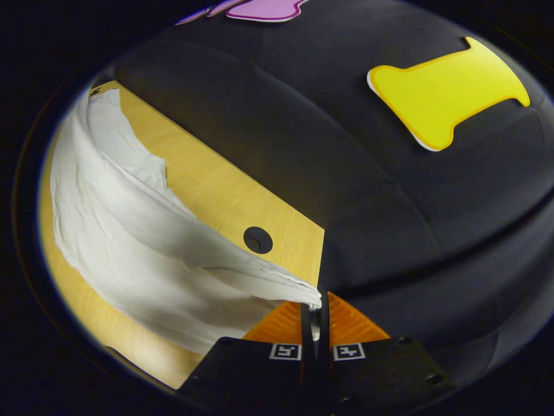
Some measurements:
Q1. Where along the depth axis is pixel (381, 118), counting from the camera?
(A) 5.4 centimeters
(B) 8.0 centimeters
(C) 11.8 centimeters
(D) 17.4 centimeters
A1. (D) 17.4 centimeters

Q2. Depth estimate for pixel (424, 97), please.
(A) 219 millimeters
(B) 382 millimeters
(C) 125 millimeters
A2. (C) 125 millimeters

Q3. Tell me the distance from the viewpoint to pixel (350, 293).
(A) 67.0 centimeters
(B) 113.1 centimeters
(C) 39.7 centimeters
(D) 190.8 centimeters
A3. (C) 39.7 centimeters

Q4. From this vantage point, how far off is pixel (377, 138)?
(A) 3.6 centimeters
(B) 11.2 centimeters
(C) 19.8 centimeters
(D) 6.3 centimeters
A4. (C) 19.8 centimeters

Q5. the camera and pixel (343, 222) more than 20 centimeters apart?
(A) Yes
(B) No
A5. (A) Yes

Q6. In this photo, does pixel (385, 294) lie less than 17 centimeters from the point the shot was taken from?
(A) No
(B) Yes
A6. (A) No

